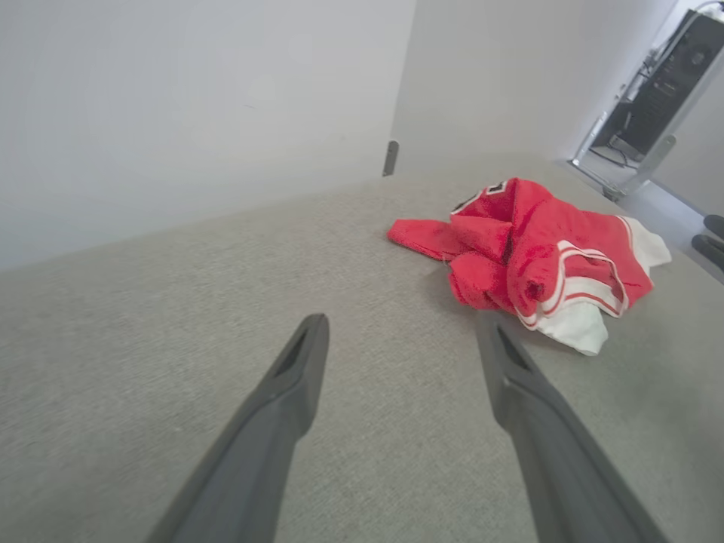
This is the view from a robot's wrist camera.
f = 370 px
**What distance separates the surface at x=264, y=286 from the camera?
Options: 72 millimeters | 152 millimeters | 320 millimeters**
320 millimeters

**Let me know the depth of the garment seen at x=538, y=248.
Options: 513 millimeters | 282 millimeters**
282 millimeters

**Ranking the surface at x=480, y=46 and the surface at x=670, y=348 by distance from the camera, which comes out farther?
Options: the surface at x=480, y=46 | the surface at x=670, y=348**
the surface at x=480, y=46

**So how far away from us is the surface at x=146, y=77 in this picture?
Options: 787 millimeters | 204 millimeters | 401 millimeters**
401 millimeters

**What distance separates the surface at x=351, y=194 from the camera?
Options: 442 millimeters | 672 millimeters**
442 millimeters

